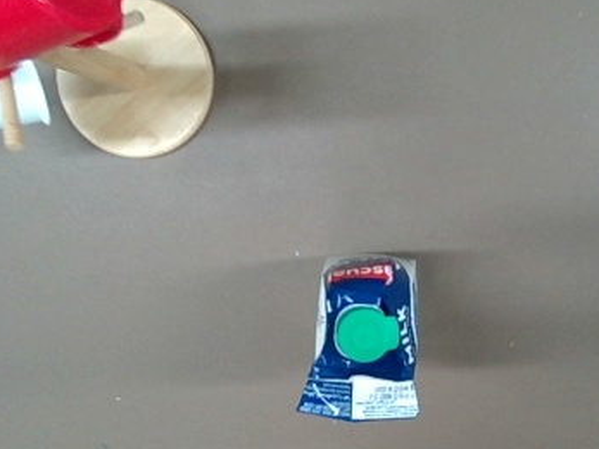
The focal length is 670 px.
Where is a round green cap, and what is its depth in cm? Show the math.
Position in the image: (366, 334)
Edges: (335, 334), (399, 334)
Span in the image = 399 − 335 = 64 px
Actual span ≈ 3.6 cm
Depth = focal length × actual span / span in the image = 670 × 3.6 / 64 = 37.7 cm
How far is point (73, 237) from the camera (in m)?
0.57
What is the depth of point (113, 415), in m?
0.59
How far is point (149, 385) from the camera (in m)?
0.59
